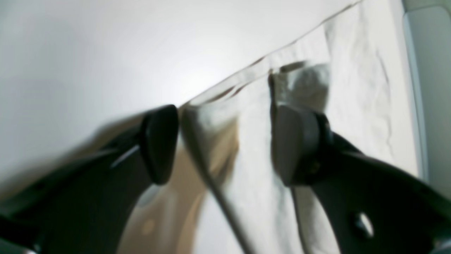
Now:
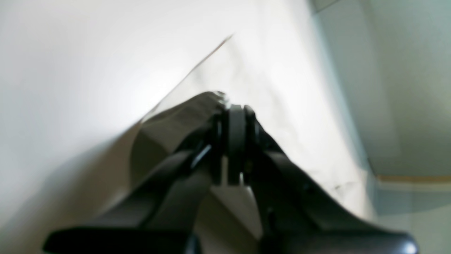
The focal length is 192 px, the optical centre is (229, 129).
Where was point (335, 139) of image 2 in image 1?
[415, 157]
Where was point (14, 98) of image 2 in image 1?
[149, 20]
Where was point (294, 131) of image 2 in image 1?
[383, 136]
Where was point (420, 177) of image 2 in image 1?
out of view
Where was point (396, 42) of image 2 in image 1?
out of view
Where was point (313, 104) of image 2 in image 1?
[402, 111]
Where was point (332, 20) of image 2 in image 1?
[446, 15]
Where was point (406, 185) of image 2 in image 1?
out of view
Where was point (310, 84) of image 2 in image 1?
[403, 87]
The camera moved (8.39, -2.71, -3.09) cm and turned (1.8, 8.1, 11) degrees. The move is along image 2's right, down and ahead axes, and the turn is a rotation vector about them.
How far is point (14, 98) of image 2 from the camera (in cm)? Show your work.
In image 1: (149, 20)
Lens distortion: too large to triangulate
Depth by eye ≈ 13.8 cm
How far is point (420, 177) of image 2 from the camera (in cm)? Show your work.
In image 1: out of view, so can't triangulate
Depth by eye ≈ 63.4 cm
